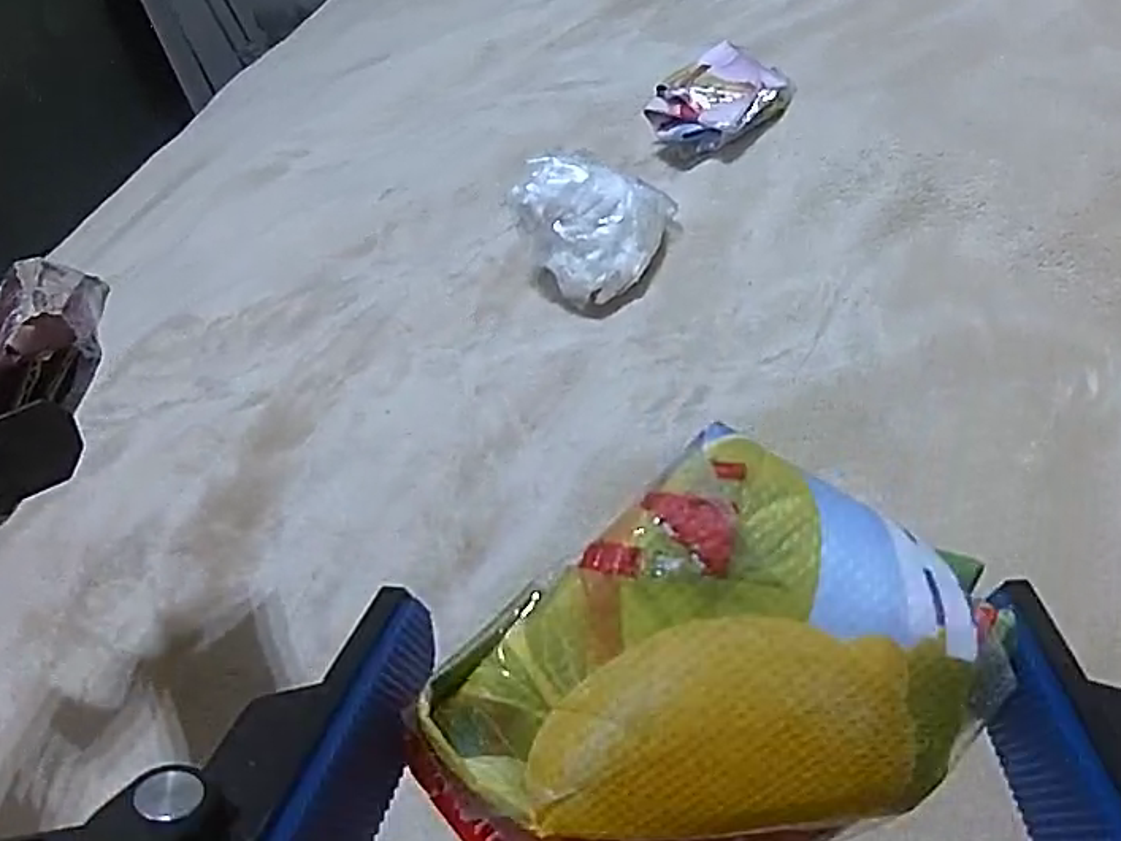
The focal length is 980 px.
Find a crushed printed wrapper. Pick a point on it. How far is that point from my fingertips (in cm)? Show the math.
Where the fingertips would meet: pixel (702, 629), depth ≈ 12.9 cm
Crushed printed wrapper: pixel (720, 99), depth ≈ 39.0 cm
Ahead = object depth − fingertip depth = 39.0 − 12.9 = 26.1 cm
Right of the fingertips ≈ 1.0 cm
Down from the fingertips ≈ -14.4 cm
Straight-line distance = √(ahead² + right² + down²) = √(26.1² + 1.0² + (-14.4)²) = 29.8 cm
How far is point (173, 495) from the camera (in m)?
0.328
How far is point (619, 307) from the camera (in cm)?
34.9
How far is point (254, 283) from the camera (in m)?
0.442
